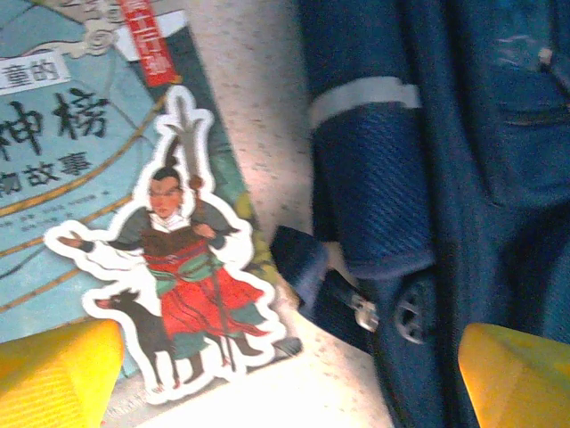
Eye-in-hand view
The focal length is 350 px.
farther from camera: the book located at (x=97, y=179) or pixel (x=503, y=404)? Answer in a sentence. The farther one is the book located at (x=97, y=179).
How much distance separates the camera from pixel (x=318, y=370)? [meters] Tell me briefly. Looks like 0.208 meters.
Say the depth of pixel (x=468, y=283). [meters] Answer in a sentence. It's 0.156 meters away.
Distance, pixel (x=418, y=194) to the book located at (x=97, y=179)? [meters] Tell me briefly. roughly 0.142 meters
distance camera pixel (x=73, y=115)
[meters] Tell me briefly. Depth: 0.149 meters.
Depth estimate for pixel (x=413, y=382), please. [meters] Tell me briefly. Roughly 0.163 meters.
What distance separates pixel (x=418, y=194) from the camera? [meters] Tell me briefly. Maybe 0.154 meters.
